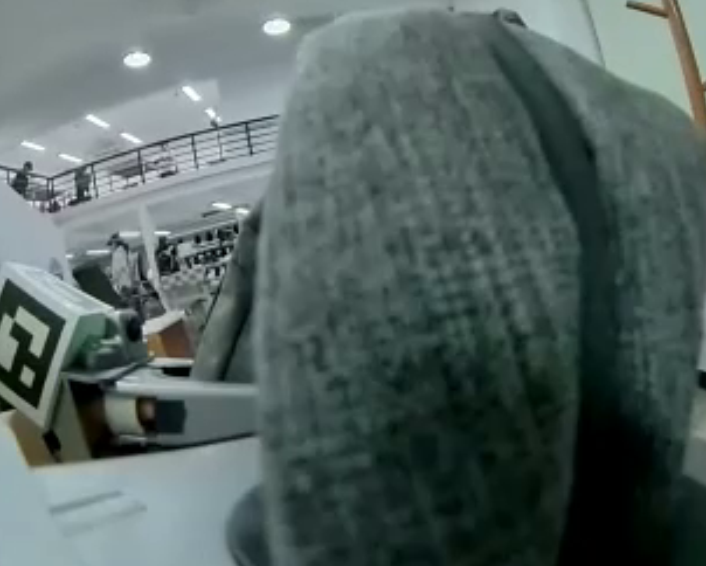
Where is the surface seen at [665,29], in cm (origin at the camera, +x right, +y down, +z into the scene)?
(117.9, -104.2, 81.6)

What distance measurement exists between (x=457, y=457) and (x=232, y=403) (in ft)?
0.594

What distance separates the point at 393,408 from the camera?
2.15 inches

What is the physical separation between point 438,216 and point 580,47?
1.939 meters

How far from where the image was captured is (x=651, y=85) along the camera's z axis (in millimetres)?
997

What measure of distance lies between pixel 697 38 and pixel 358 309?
1653mm

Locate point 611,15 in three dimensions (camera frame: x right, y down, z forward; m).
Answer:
(1.110, -1.273, 1.055)

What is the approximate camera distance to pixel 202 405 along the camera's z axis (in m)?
0.199

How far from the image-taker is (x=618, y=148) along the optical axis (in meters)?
0.048

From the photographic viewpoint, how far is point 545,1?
4.042ft

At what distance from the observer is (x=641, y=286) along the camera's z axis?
47mm

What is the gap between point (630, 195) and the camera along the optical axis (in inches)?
1.85

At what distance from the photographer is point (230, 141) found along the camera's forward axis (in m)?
7.289

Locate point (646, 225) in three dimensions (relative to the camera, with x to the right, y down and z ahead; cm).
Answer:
(5.0, -0.9, 4.6)

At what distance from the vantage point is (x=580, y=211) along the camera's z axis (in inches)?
1.96

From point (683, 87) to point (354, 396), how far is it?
167.7 centimetres
